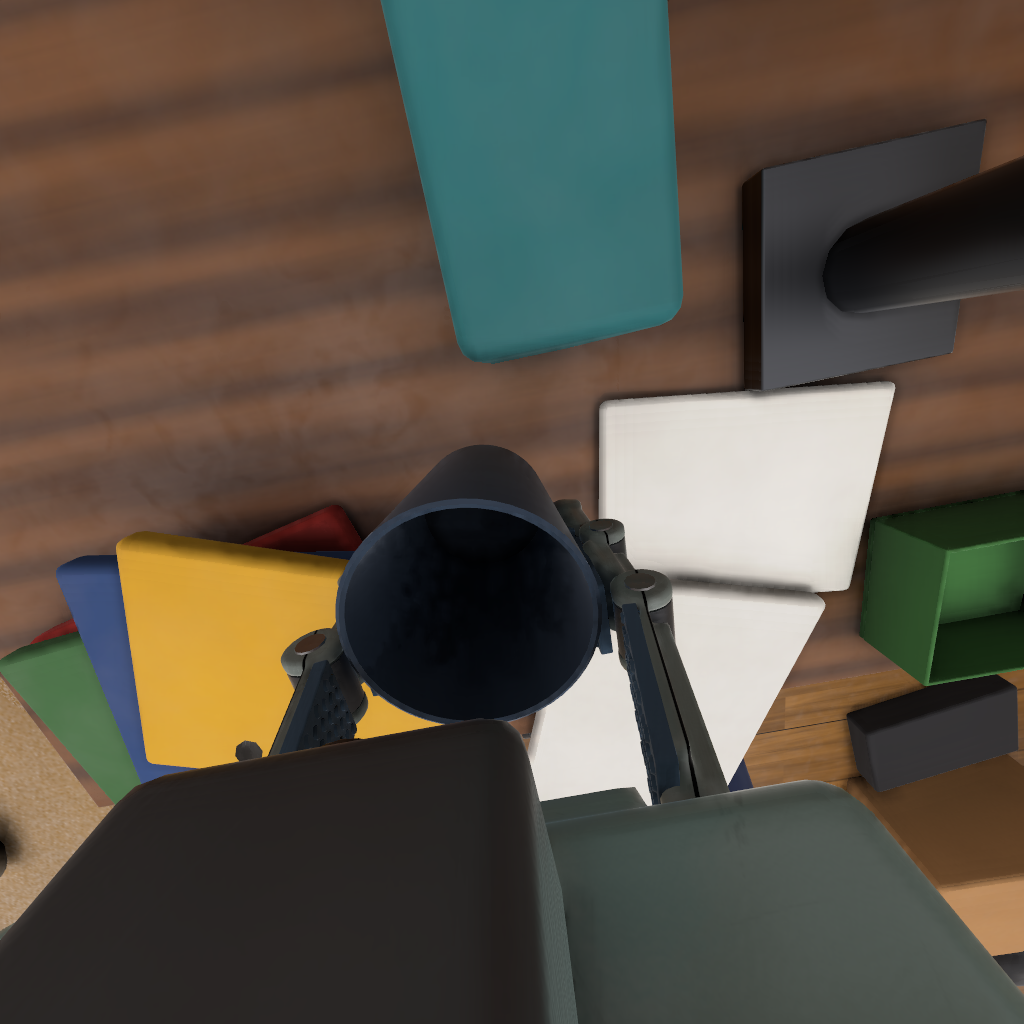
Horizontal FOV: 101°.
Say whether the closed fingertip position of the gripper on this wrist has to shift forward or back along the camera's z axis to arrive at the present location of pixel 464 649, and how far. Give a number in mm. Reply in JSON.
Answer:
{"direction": "back", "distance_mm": 26}

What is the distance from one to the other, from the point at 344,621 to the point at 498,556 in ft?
0.328

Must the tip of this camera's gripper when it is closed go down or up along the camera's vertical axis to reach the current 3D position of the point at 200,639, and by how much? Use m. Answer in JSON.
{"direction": "down", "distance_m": 0.053}

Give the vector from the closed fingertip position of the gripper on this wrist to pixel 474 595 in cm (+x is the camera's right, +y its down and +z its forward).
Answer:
(-0.6, 1.5, 0.4)

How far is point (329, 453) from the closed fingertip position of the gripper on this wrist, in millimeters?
182

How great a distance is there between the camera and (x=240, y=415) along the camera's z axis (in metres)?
0.285

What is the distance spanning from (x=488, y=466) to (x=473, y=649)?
0.063 metres

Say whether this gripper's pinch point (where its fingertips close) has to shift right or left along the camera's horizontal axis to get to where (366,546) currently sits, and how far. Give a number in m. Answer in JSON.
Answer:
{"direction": "left", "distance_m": 0.024}

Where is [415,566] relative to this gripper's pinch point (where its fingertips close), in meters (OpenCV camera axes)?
(-0.028, 0.002, -0.006)

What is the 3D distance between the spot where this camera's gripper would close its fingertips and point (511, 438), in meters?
0.143

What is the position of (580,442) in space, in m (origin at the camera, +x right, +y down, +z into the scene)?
(0.048, -0.049, 0.297)

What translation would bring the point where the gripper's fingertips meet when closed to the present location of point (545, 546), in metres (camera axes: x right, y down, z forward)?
(0.024, -0.005, 0.004)

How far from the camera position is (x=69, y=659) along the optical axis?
11.39 inches

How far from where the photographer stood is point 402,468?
11.79 inches

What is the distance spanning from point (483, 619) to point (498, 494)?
0.241 ft

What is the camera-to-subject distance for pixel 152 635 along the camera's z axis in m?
0.236

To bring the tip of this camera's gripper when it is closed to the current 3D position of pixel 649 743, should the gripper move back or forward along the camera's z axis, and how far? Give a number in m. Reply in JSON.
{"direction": "back", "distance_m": 0.098}

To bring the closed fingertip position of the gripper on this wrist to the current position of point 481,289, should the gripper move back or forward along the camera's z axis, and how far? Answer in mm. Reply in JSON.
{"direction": "back", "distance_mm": 68}

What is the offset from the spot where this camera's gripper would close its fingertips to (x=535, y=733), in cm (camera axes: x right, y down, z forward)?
(3.0, 17.2, 19.2)

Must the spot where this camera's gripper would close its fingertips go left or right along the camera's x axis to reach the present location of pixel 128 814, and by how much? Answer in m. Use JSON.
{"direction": "left", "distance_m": 0.017}
